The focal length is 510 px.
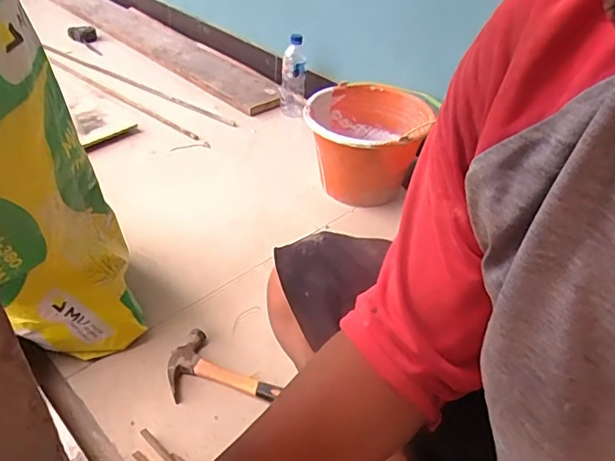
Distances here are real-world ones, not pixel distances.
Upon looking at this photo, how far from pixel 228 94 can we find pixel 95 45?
59.6cm

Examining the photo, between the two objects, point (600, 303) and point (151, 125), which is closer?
point (600, 303)

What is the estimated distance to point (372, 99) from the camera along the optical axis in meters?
1.207

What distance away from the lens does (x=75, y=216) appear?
73.2 cm

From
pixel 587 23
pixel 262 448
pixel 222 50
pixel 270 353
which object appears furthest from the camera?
pixel 222 50

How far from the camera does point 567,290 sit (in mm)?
229

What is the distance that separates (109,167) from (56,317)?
578mm

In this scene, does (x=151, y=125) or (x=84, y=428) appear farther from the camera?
(x=151, y=125)

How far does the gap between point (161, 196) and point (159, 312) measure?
0.361 metres

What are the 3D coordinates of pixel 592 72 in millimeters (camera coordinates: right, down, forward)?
(118, -65, 212)

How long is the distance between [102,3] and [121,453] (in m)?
1.725

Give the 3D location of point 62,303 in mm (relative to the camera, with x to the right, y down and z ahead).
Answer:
(-342, 102, 718)

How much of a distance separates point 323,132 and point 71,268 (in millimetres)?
560

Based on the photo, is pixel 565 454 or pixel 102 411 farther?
pixel 102 411

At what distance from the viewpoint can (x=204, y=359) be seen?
0.808 m

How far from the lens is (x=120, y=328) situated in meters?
0.805

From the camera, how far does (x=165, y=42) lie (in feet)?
5.551

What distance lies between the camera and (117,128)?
1310 mm

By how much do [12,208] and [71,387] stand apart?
1.027 ft

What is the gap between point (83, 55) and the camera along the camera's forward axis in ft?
5.669

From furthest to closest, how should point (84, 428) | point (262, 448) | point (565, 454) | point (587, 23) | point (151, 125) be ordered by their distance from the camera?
point (151, 125) → point (84, 428) → point (262, 448) → point (565, 454) → point (587, 23)

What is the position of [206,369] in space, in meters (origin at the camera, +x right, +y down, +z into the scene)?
(-0.157, 0.215, 0.796)

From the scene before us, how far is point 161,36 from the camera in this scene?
1713 mm
